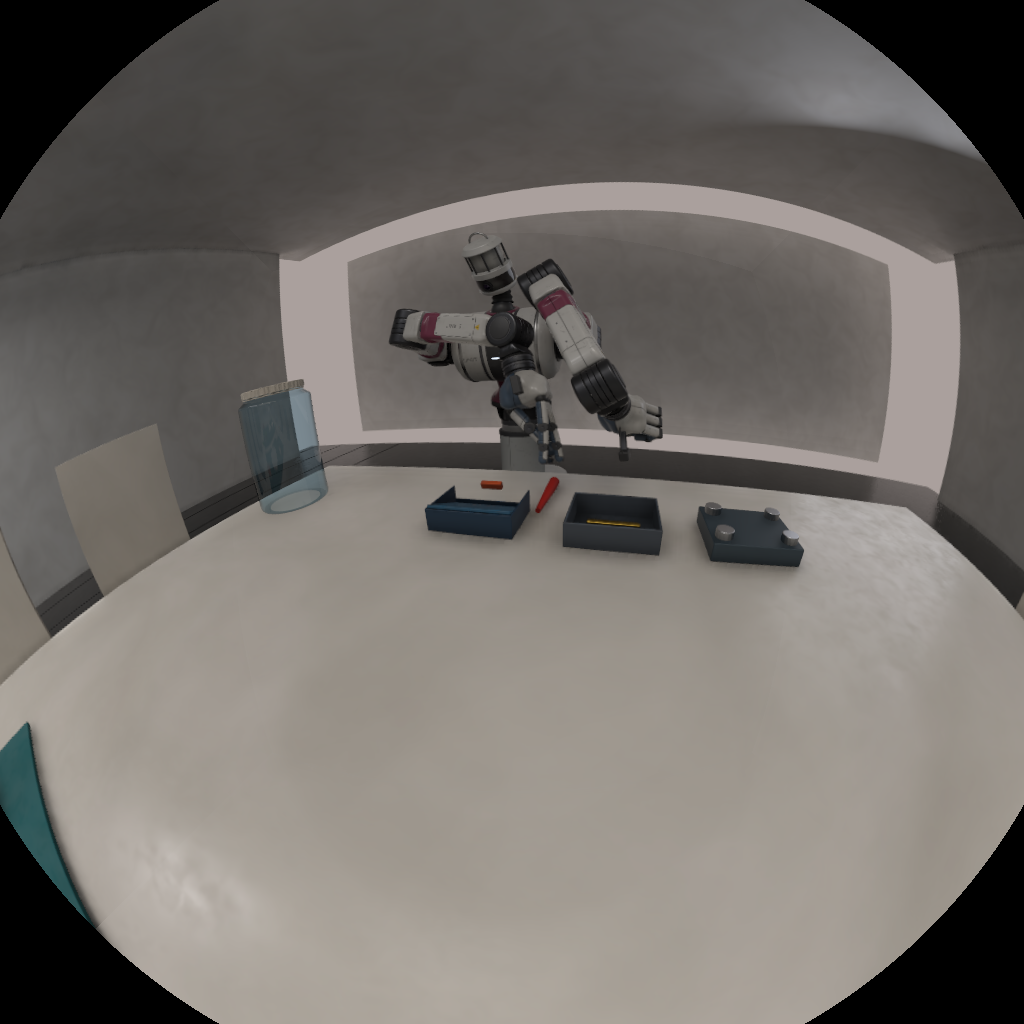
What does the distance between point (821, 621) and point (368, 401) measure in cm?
670.1

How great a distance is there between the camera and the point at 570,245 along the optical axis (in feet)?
12.912

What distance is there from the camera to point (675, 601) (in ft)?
1.228

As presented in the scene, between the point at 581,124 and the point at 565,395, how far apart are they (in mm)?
3616

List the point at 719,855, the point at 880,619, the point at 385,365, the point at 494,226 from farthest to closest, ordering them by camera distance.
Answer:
the point at 385,365
the point at 494,226
the point at 880,619
the point at 719,855

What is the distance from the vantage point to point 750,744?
195 mm

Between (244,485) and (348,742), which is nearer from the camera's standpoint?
(348,742)

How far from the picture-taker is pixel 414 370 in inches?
212.88

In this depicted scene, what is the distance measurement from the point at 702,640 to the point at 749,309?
17.414 ft

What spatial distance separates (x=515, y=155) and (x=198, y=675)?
4.135 m

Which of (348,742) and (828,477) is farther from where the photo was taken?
(828,477)

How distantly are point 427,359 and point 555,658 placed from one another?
99.3 centimetres

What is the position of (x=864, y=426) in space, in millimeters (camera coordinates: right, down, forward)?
(5474, -1328, 3460)

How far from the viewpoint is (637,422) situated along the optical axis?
605 mm

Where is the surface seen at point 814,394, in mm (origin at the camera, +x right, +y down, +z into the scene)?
(4398, -1708, 3649)

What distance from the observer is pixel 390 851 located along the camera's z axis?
14.6 cm

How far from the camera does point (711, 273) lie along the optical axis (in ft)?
11.539

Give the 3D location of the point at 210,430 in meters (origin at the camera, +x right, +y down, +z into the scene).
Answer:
(-3.762, -1.017, 3.233)

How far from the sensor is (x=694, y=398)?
4341 millimetres

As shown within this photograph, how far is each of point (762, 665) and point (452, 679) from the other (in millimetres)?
301

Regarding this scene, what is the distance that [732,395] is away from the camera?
13.561 ft

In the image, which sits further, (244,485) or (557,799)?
(244,485)

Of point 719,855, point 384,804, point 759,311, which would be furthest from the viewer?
point 759,311
